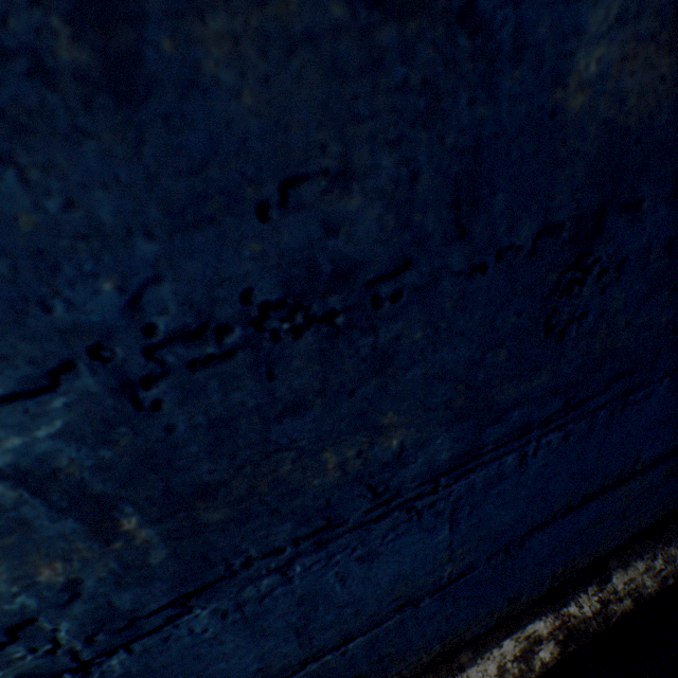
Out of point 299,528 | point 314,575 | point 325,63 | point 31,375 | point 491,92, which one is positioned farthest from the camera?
point 314,575

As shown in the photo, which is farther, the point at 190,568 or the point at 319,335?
the point at 190,568

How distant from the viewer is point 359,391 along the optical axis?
34 centimetres

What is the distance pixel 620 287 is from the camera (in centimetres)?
42

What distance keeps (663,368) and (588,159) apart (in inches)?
17.7

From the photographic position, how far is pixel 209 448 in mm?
307

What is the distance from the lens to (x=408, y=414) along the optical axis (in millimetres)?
384

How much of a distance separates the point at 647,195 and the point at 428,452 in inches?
14.7

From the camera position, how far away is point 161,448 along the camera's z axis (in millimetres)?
290

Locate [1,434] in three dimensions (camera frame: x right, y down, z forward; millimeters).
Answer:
(-237, 67, 238)

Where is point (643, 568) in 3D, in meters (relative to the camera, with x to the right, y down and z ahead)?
(0.93, 0.70, 1.03)

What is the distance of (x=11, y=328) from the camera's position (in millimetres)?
212

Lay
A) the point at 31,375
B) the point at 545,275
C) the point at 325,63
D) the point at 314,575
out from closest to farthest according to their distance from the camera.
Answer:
the point at 325,63 < the point at 31,375 < the point at 545,275 < the point at 314,575

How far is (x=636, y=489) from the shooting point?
2.64 ft

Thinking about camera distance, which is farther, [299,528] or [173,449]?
[299,528]

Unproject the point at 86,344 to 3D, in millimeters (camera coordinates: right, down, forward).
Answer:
(-172, 4, 231)

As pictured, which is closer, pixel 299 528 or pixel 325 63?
pixel 325 63

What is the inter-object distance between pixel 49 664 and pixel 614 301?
77 centimetres

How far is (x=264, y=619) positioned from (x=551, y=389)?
51 centimetres

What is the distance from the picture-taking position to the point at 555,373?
45cm

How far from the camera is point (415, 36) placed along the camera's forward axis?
22 cm

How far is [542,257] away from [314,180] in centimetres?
25

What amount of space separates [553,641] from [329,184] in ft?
4.40
